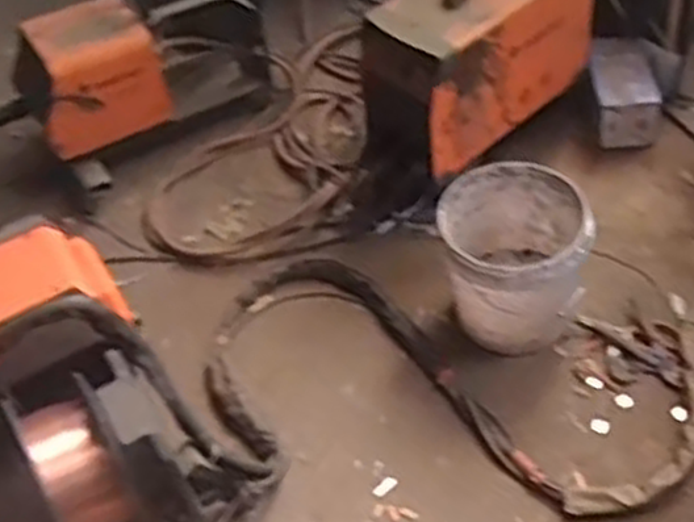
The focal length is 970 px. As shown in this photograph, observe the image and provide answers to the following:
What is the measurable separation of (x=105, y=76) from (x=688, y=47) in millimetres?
1277

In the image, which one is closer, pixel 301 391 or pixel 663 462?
pixel 663 462

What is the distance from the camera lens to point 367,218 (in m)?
1.949

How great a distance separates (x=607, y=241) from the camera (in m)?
1.867

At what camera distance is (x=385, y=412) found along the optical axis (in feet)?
5.556

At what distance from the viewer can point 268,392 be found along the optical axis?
174.6 centimetres

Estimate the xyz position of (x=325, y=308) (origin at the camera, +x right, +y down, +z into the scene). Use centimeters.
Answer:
(-3.9, 8.9, 184.1)

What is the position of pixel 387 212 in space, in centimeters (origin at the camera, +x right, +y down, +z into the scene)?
(8.1, -9.8, 194.1)

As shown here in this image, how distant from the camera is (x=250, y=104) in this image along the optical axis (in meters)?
2.215

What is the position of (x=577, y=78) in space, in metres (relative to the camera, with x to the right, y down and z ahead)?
(0.488, -0.388, 2.008)

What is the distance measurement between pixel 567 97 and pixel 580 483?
2.805 feet

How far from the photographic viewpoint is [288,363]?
5.842 ft

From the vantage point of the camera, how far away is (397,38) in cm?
172.6

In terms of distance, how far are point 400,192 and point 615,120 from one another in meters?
0.492

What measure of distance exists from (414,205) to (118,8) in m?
0.745

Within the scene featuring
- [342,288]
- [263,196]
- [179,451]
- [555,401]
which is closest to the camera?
[179,451]

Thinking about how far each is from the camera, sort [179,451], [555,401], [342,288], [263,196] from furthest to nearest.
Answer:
[263,196] > [342,288] > [555,401] > [179,451]

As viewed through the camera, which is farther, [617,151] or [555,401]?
[617,151]

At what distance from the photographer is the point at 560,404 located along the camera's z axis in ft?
5.445

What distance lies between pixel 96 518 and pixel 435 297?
2.782 ft

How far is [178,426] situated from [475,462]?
19.25 inches

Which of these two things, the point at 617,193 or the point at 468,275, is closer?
the point at 468,275

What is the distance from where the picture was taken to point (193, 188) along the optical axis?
2.139 meters
